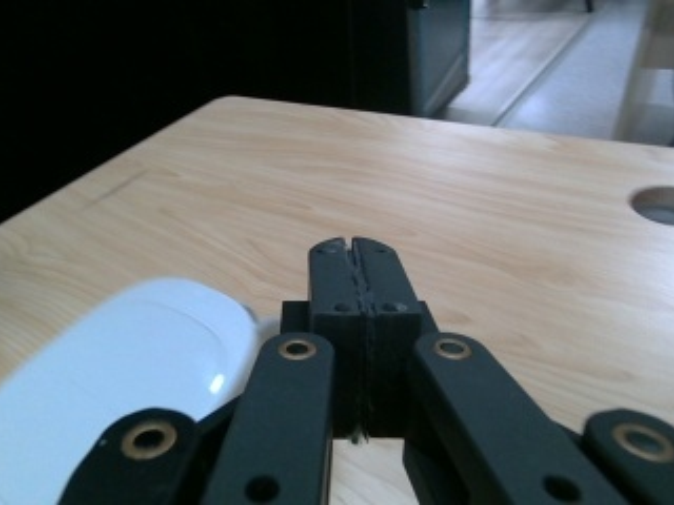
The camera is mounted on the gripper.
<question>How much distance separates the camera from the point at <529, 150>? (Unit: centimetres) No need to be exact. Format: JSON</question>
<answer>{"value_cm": 42}</answer>
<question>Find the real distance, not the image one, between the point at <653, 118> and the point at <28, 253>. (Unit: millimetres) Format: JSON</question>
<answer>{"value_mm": 1854}</answer>
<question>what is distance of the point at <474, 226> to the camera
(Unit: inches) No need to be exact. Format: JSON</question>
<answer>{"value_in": 14}</answer>
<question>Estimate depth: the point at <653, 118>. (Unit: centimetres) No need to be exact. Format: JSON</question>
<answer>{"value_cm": 159}</answer>
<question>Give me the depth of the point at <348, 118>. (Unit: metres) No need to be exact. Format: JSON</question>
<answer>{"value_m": 0.53}</answer>
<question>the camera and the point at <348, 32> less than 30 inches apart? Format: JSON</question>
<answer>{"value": false}</answer>
